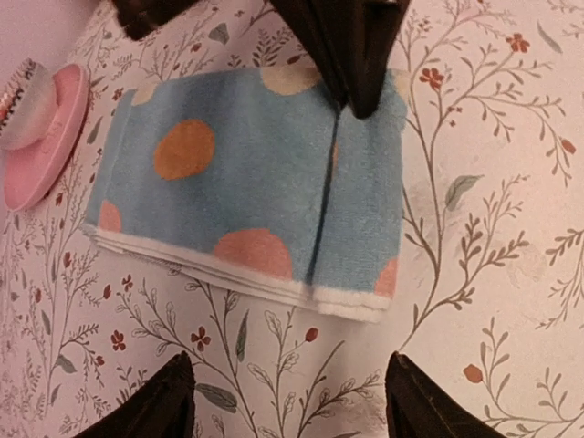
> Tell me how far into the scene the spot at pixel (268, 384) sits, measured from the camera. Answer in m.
0.151
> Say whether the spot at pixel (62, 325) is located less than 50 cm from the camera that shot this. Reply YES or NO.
YES
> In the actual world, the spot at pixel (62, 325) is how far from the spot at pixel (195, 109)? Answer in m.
0.228
